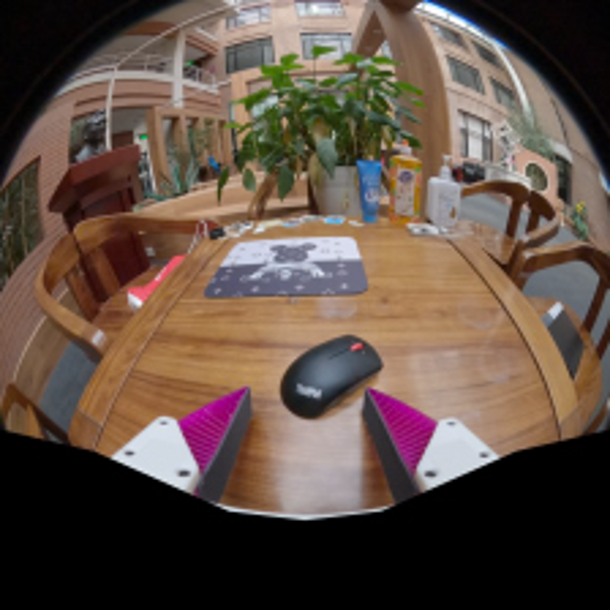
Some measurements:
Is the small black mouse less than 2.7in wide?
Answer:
Yes.
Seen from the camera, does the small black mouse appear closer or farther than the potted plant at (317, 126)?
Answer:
Closer.
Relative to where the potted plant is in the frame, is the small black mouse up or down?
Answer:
Down.
